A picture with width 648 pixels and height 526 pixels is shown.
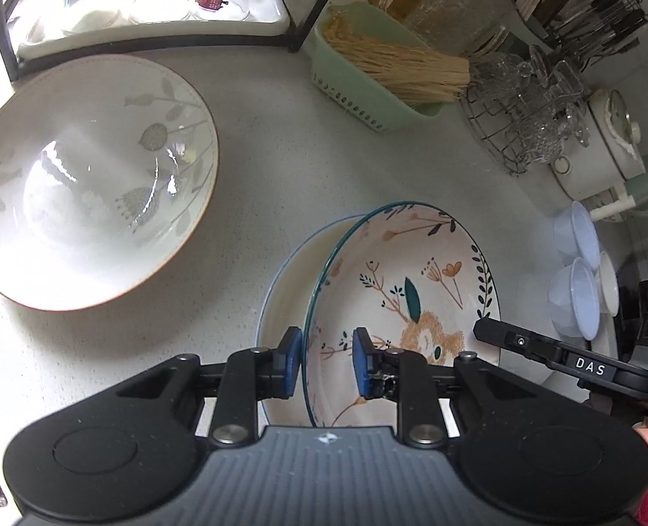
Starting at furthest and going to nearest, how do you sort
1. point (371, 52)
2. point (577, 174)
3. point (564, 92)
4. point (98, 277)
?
point (577, 174), point (564, 92), point (371, 52), point (98, 277)

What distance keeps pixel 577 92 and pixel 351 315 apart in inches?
22.73

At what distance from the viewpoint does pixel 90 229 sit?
17.7 cm

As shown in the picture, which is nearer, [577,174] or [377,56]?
[377,56]

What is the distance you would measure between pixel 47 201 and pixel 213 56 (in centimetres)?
19.1

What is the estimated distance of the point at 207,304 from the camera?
0.204m

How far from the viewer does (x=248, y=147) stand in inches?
9.61

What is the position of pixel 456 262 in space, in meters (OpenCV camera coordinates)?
(0.094, 0.000, 0.224)

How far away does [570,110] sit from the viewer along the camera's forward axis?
297 mm

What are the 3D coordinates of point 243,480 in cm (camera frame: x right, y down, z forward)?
(-1.4, 3.7, 4.7)

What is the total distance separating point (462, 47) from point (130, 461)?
45.1 cm

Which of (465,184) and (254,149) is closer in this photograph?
(254,149)

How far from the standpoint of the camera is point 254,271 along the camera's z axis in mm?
223

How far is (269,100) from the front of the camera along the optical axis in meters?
0.264

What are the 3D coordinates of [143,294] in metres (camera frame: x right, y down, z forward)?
(-0.114, 0.020, 0.187)

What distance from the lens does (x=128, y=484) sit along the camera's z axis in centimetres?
4.0

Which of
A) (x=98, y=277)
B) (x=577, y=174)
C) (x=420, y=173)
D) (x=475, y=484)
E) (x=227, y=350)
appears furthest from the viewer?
(x=577, y=174)

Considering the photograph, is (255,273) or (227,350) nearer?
(227,350)

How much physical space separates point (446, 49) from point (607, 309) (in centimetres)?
48.5

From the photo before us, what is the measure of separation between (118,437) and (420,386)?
7.3 centimetres

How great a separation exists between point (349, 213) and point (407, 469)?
0.233m

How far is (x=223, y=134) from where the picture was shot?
237 mm

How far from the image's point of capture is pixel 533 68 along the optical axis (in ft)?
1.038
